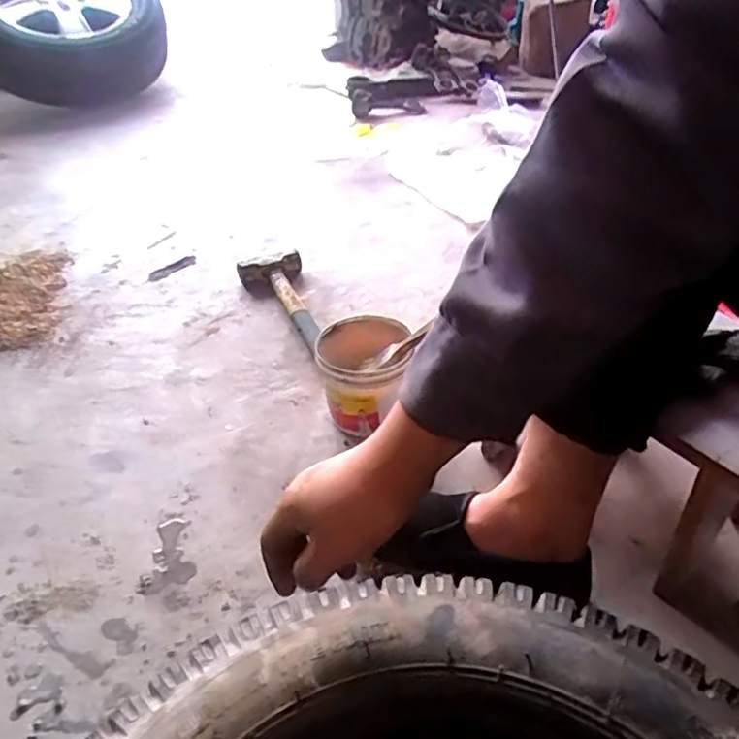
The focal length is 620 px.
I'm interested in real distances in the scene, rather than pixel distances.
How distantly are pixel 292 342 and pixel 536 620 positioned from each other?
1.951 feet

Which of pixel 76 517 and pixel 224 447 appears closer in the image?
pixel 76 517

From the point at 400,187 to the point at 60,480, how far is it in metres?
0.998

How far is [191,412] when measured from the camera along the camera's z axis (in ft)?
2.773

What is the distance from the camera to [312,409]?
0.844 m

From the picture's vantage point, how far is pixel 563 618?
1.546 feet

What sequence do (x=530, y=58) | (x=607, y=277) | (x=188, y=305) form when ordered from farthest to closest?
(x=530, y=58)
(x=188, y=305)
(x=607, y=277)

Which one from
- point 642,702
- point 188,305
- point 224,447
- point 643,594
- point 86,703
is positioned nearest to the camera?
point 642,702

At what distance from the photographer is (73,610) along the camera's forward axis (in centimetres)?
62.5

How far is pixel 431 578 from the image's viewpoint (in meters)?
0.516

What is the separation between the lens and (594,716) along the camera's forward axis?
0.412 meters

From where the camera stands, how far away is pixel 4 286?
1075 mm

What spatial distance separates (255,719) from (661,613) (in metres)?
0.408

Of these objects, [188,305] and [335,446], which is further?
[188,305]

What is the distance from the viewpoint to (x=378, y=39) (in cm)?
237.0

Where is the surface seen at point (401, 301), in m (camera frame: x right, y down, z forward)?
(0.055, -0.115, 1.039)

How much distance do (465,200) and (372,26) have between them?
136.7cm

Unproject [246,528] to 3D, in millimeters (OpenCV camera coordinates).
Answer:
(-138, 178, 691)

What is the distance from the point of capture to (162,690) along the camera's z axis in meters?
0.452

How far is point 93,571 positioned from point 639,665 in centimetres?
53.3

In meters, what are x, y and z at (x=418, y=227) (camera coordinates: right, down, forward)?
(0.102, -0.295, 1.278)

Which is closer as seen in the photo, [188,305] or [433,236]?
[188,305]

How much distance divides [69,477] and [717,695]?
2.306 feet
